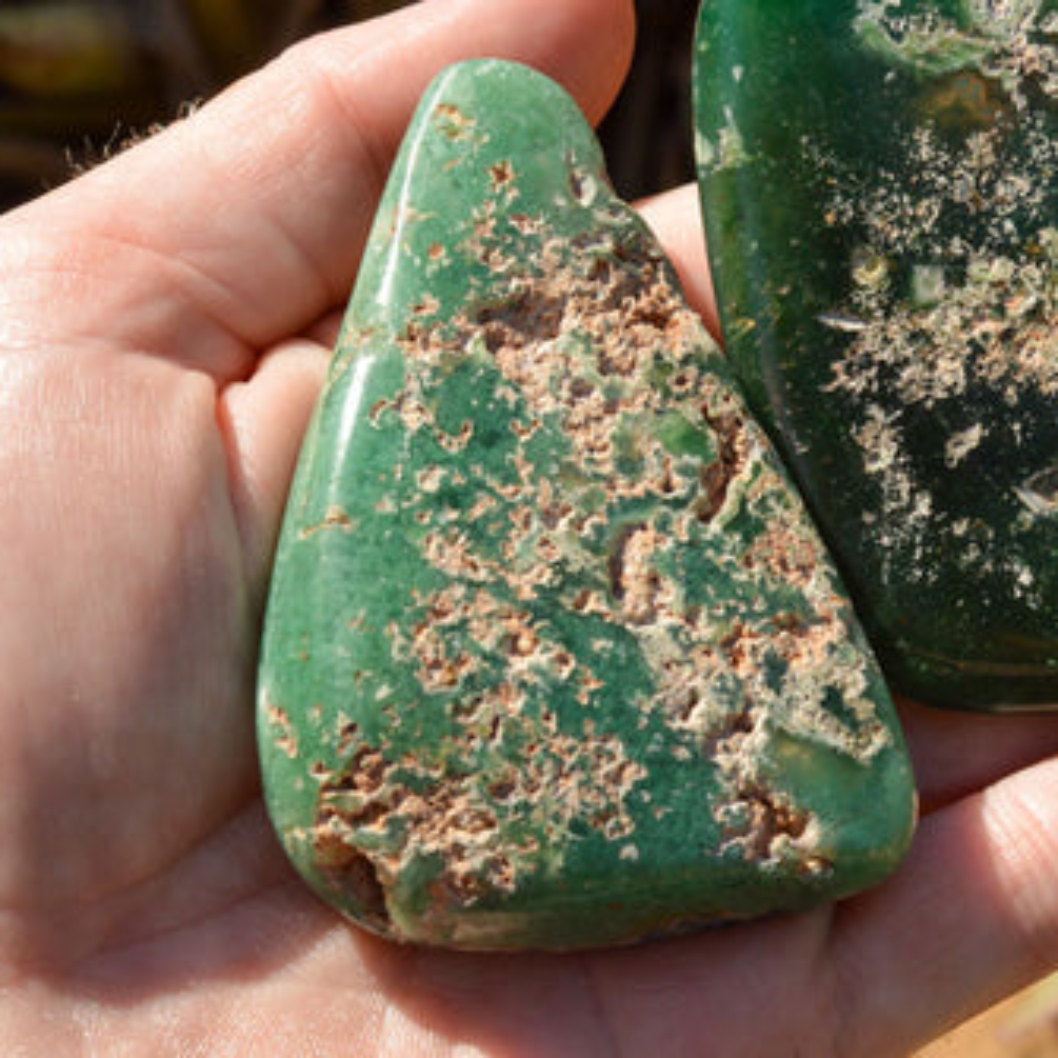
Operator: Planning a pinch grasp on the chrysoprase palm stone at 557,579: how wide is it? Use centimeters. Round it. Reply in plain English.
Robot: Something like 6 centimeters.
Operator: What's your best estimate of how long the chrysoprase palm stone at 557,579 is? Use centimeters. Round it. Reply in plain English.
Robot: Probably 9 centimeters.
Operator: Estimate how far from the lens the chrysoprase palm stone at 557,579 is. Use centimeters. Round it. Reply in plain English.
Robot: It's about 28 centimeters away.
